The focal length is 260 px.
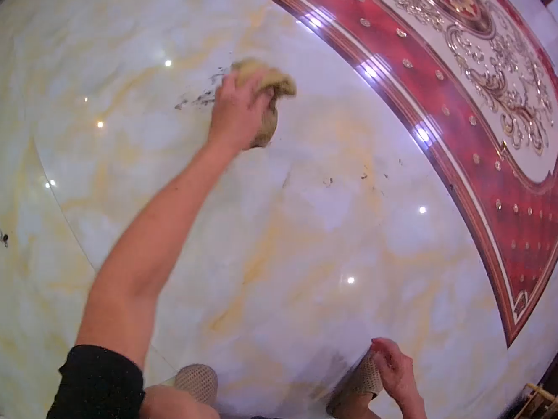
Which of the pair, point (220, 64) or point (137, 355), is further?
point (220, 64)

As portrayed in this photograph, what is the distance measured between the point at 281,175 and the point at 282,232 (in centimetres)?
11.6

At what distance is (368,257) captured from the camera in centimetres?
55.0

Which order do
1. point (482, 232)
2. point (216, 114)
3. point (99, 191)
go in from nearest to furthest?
point (216, 114) < point (99, 191) < point (482, 232)

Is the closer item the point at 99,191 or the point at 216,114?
the point at 216,114

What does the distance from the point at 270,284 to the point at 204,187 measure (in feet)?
0.984

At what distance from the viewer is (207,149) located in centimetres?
31.5

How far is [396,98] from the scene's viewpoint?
1.786 ft

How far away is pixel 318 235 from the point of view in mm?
540

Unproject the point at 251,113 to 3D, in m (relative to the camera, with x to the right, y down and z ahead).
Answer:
(-0.037, -0.136, 0.345)

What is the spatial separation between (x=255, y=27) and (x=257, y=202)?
0.436 metres

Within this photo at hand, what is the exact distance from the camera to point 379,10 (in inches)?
21.58

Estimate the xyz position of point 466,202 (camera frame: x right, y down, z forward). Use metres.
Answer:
(0.500, -0.019, 0.553)

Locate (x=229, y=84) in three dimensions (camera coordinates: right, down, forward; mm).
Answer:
(-69, -186, 346)

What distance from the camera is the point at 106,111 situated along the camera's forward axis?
1.692 feet

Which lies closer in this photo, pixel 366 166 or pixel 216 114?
pixel 216 114

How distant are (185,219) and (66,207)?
472 mm

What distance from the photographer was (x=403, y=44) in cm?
56.0

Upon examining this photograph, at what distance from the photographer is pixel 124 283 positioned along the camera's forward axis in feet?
0.697

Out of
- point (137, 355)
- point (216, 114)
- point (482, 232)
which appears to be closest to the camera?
point (137, 355)

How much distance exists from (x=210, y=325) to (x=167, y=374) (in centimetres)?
18.6

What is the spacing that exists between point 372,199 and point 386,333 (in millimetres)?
331

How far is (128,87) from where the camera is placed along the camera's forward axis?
519 mm
